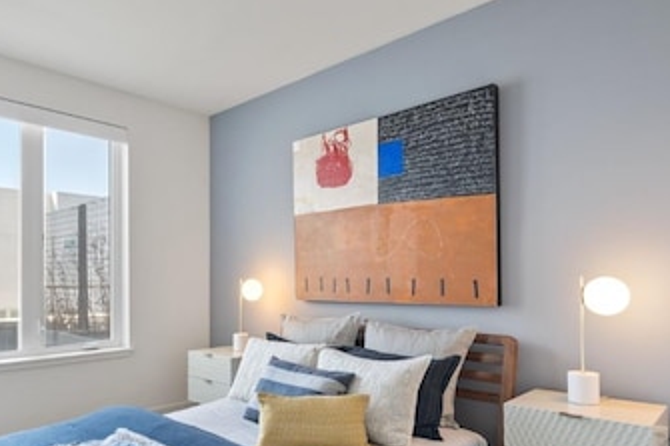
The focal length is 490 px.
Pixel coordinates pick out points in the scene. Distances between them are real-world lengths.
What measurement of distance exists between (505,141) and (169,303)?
2.85 m

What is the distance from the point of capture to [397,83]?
338 cm

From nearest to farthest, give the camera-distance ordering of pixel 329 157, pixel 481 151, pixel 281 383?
pixel 281 383 → pixel 481 151 → pixel 329 157

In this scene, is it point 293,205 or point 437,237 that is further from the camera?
point 293,205

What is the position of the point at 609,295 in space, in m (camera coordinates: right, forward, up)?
(1.18, 2.35, -0.34)

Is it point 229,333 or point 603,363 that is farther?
point 229,333

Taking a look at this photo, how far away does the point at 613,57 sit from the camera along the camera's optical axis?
105 inches

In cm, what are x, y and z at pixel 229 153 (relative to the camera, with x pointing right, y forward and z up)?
(-97, 438, 59)

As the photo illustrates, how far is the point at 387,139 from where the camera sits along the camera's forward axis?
330 cm

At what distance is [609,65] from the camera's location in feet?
8.80

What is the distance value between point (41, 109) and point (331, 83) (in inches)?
82.4

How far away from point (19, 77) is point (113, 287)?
1.66 m

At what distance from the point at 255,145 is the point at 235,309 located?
140 cm

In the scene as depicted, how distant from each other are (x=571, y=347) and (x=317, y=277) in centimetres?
164

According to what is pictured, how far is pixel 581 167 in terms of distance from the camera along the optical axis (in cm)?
270

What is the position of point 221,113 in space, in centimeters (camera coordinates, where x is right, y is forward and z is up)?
(-107, 452, 96)

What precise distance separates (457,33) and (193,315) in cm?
295

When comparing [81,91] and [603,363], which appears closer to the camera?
[603,363]

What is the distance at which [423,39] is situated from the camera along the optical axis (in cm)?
330

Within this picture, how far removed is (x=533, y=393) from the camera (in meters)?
2.51

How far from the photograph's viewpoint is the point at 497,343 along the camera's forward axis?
2739 millimetres

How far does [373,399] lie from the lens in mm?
2265

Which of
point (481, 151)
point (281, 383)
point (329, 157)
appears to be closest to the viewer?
point (281, 383)
